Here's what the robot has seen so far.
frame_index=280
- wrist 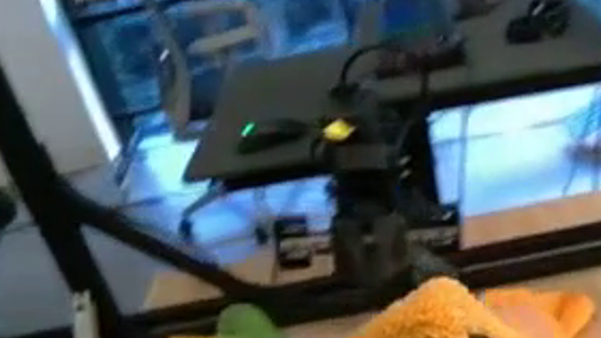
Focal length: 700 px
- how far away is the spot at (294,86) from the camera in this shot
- ~4.9 feet
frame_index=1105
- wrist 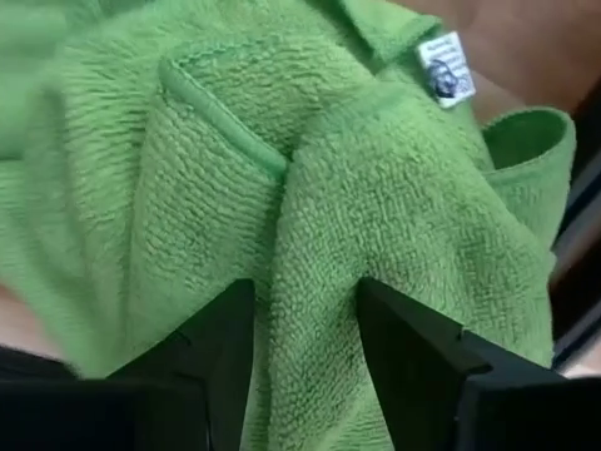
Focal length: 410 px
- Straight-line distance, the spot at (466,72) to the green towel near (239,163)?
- ~0.3 feet
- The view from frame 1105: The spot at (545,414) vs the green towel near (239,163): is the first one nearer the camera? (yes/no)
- yes
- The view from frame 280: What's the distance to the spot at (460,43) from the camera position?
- ~4.0 feet
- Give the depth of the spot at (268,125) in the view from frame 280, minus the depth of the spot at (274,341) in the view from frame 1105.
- 4.0 feet
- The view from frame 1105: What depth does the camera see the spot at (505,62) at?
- ~0.5 feet
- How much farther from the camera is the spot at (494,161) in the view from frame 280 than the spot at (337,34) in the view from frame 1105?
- 9.2 feet
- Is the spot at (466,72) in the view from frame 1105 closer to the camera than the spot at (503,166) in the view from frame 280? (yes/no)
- yes
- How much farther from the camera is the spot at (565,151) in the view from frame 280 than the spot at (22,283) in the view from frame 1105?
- 8.9 feet
